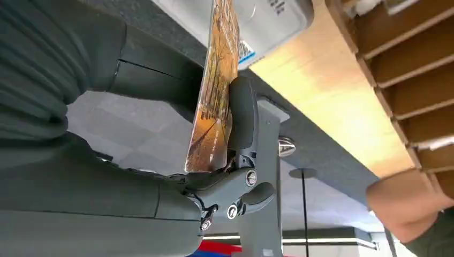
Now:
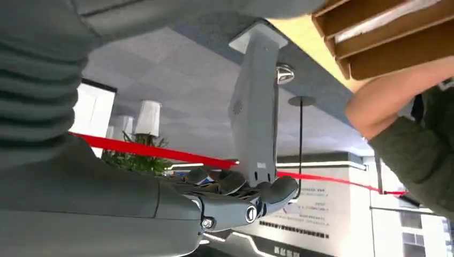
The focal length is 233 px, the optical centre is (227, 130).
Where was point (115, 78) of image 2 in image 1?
[114, 147]
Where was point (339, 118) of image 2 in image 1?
[343, 191]
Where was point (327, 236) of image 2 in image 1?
out of view
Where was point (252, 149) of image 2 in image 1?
[257, 232]
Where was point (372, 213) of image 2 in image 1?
out of view
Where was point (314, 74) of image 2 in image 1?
[315, 147]
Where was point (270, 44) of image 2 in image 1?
[272, 119]
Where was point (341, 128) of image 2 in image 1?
[345, 201]
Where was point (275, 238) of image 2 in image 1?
out of view
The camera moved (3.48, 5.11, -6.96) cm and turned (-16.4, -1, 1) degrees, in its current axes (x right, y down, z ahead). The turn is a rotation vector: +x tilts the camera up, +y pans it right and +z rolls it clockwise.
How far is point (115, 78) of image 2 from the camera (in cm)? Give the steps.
Same point in image 1: (114, 147)
Lens distortion: small
Corrected for the turn = (114, 147) rotated by (16.4, 1, -1) degrees = (117, 82)
Disparity in y = 82 - 78 = 4 px, too small to triangulate
Depth by eye ≈ 242.2 cm
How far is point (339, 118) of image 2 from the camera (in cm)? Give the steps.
Same point in image 1: (343, 191)
Lens distortion: small
Corrected for the turn = (343, 191) rotated by (16.4, 1, -1) degrees = (345, 121)
Disparity in x = 345 - 339 = 6 px, too small to triangulate
Depth by eye ≈ 287.7 cm
